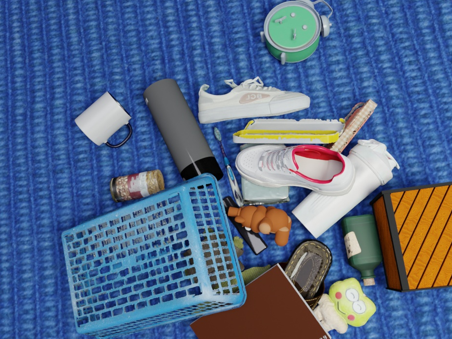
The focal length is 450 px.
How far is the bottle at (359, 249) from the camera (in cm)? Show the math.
Opposite edges: (357, 215), (370, 285)
Real size parallel to the image plane: about 13.8 cm
Apparent size = sqrt((370 - 357)^2 + (285 - 215)^2) = 71 px
Depth = focal length * real size / apparent size = 450 * 13.8 / 71 = 87.5 cm
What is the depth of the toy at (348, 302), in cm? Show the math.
Opposite edges: (321, 326), (366, 295)
Real size parallel to the image plane: about 10.3 cm
Apparent size = sqrt((366 - 321)^2 + (326 - 295)^2) = 55 px
Depth = focal length * real size / apparent size = 450 * 10.3 / 55 = 84.3 cm
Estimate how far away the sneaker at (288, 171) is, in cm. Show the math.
Opposite edges: (236, 158), (355, 175)
Real size parallel to the image plane: about 22.6 cm
Apparent size = sqrt((355 - 236)^2 + (175 - 158)^2) = 120 px
Depth = focal length * real size / apparent size = 450 * 22.6 / 120 = 84.8 cm
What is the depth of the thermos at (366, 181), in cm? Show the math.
Opposite edges: (386, 146), (305, 227)
Real size parallel to the image plane: about 22.6 cm
Apparent size = sqrt((386 - 305)^2 + (227 - 146)^2) = 115 px
Depth = focal length * real size / apparent size = 450 * 22.6 / 115 = 88.4 cm
